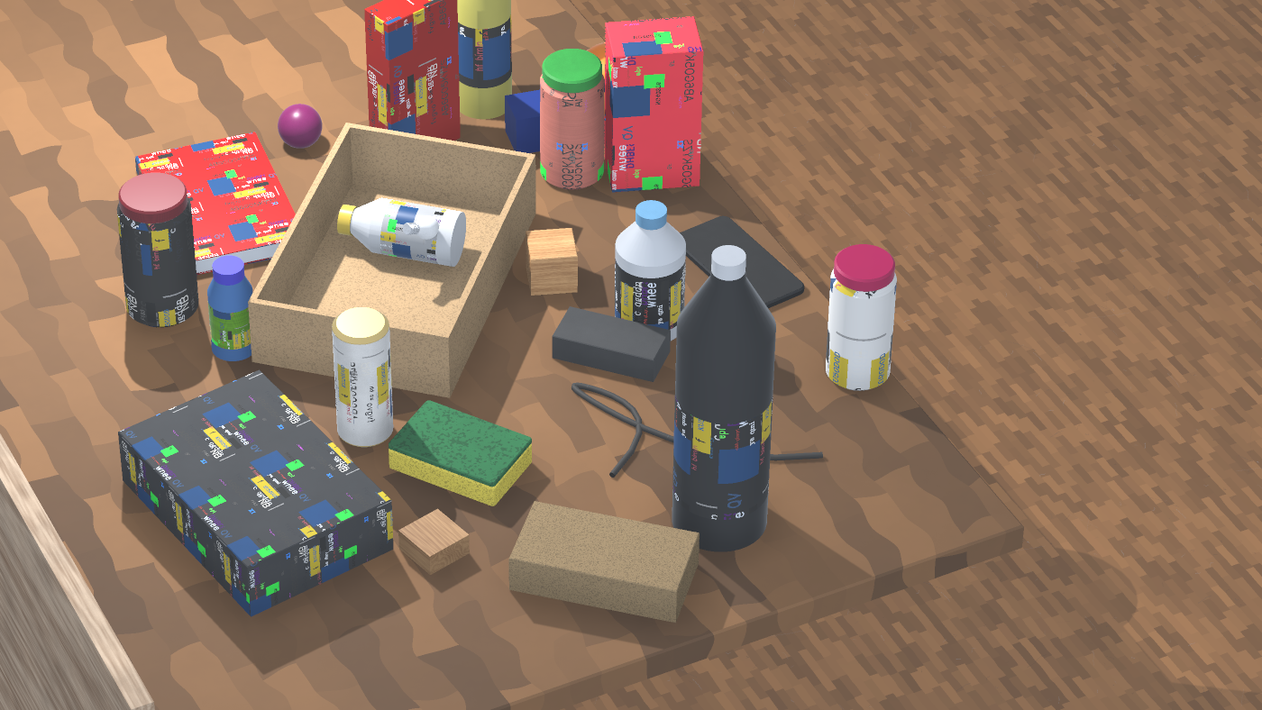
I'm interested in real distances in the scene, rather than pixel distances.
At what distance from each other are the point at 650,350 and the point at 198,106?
640 millimetres

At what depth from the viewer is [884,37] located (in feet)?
17.26

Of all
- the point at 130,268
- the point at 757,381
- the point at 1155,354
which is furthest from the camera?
the point at 1155,354

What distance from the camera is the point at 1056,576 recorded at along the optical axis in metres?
4.42

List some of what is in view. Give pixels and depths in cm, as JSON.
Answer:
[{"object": "box", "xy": [414, 67], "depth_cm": 382.4}]

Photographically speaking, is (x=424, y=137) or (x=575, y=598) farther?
(x=424, y=137)

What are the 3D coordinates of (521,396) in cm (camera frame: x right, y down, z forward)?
(-10.5, 4.0, 361.1)

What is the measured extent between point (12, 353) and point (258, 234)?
282 mm

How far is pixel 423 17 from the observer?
379.6 centimetres

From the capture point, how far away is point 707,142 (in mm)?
5066

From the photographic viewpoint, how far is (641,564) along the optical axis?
337.5 cm

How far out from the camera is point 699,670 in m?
4.29

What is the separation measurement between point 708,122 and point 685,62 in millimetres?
1334

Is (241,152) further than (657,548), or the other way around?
(241,152)

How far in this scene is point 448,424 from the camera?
3531 mm

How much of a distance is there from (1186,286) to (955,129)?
0.43m

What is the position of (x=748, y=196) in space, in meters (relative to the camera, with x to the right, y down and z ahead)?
(0.155, -0.209, 4.975)

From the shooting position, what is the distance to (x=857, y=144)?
5.07 meters
